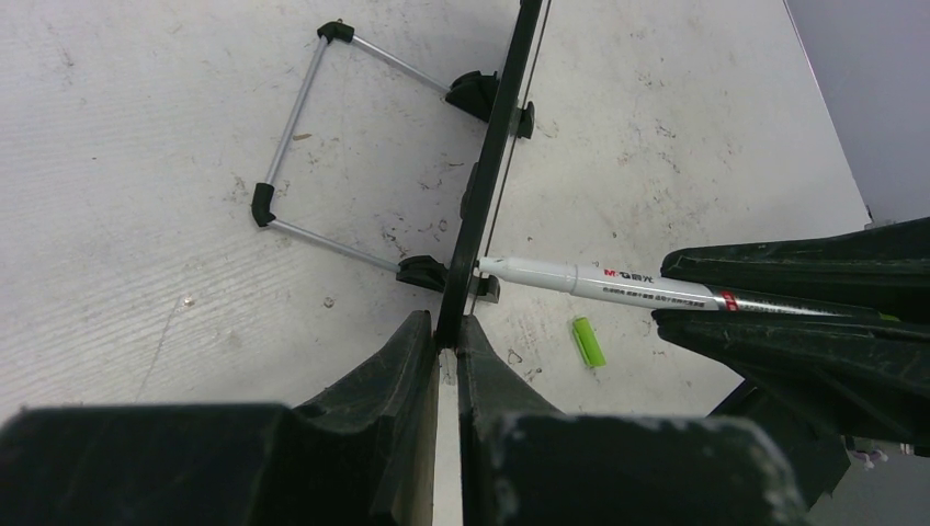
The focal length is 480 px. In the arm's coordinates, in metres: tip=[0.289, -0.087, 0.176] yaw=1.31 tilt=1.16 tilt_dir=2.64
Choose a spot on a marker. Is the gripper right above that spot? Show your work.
Marker: pixel (611, 285)
Where the gripper would land: (328, 345)
Gap right in the picture ≈ 0.037 m
Gap up in the picture ≈ 0.010 m
Picture right, in the arm's axes = (cos(yaw), sin(yaw)) = (cos(1.31), sin(1.31)) = (0.258, 0.966)
Picture up, in the arm's axes = (-sin(yaw), cos(yaw)) = (-0.966, 0.258)
Move = gap right · picture right + gap up · picture up = 0.037 · (0.258, 0.966) + 0.010 · (-0.966, 0.258) = (0.000, 0.038) m
Goal = tip + move = (0.289, -0.087) + (0.000, 0.038) = (0.289, -0.049) m
Length of the move = √(0.000² + 0.038²) = 0.038 m
Lined up (within 0.02 m)? 0.038 ≥ 0.02, so no
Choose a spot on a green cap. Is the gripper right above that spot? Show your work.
Green cap: pixel (592, 356)
Where the gripper would land: (328, 345)
Gap right in the picture ≈ 0.208 m
Gap up in the picture ≈ -0.004 m
Picture right, in the arm's axes = (cos(yaw), sin(yaw)) = (cos(1.31), sin(1.31)) = (0.258, 0.966)
Picture up, in the arm's axes = (-sin(yaw), cos(yaw)) = (-0.966, 0.258)
Move = gap right · picture right + gap up · picture up = 0.208 · (0.258, 0.966) + (-0.004) · (-0.966, 0.258) = (0.058, 0.200) m
Goal = tip + move = (0.289, -0.087) + (0.058, 0.200) = (0.347, 0.113) m
Length of the move = √(0.058² + 0.200²) = 0.208 m
Lined up (within 0.02 m)? 0.208 ≥ 0.02, so no
